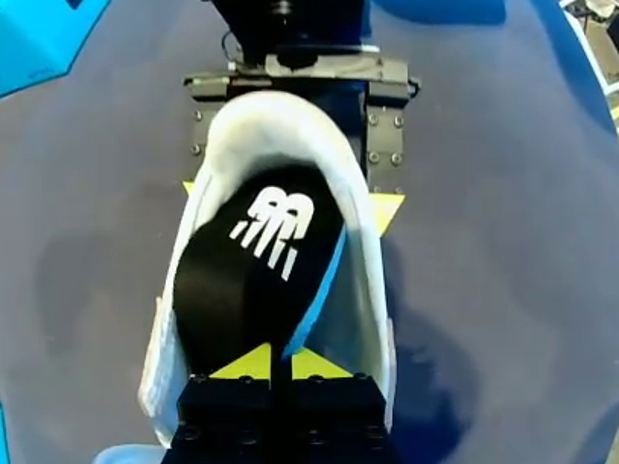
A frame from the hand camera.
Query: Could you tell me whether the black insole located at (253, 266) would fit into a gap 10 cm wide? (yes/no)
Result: Yes.
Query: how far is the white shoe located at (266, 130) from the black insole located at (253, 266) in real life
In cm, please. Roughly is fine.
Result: About 5 cm.
